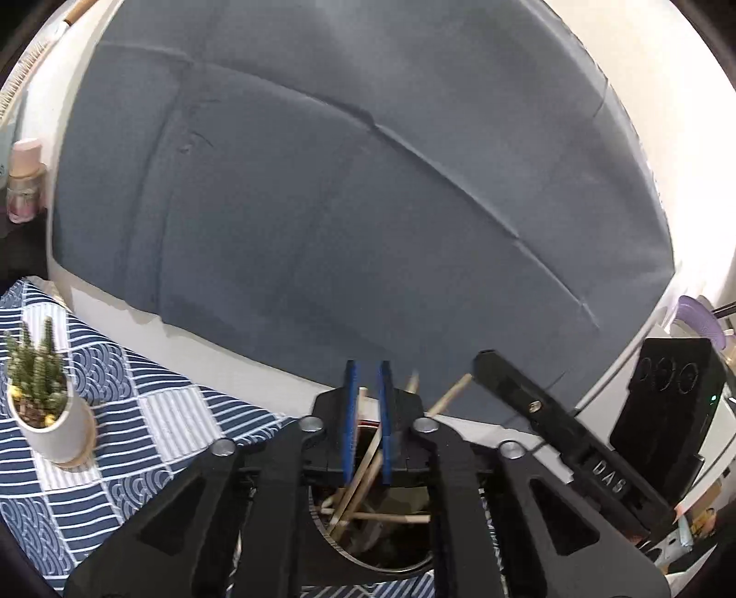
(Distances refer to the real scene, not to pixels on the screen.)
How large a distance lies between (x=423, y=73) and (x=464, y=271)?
220 millimetres

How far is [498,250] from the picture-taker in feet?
0.996

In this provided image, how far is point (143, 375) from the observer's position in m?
0.227

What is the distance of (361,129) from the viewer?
22.0 cm

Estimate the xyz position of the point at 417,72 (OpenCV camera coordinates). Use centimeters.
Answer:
(4.6, -20.8, 19.5)

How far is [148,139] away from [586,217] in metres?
0.537

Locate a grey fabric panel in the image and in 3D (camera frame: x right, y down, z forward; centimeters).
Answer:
(345, 207), at (-2.0, -8.8, 25.8)

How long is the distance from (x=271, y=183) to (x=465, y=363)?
35.0cm

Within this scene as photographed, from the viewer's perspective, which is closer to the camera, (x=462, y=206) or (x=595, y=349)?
(x=462, y=206)

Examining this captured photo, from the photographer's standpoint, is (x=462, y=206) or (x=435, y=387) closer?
(x=462, y=206)

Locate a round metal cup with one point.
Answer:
(414, 561)

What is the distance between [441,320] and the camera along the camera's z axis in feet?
1.138

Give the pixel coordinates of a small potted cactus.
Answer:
(41,405)

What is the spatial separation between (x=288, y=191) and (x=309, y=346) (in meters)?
0.188

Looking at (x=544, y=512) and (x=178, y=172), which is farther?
(x=178, y=172)

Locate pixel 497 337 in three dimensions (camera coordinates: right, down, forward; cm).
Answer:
(18.9, 5.5, 37.9)

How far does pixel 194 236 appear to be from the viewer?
0.249 metres

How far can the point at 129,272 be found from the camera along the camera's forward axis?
25.3 cm

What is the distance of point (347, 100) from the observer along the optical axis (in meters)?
0.204

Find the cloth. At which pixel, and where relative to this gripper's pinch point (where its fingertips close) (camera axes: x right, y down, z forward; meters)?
(152, 441), offset (-0.203, 0.100, 0.054)

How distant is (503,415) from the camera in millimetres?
518
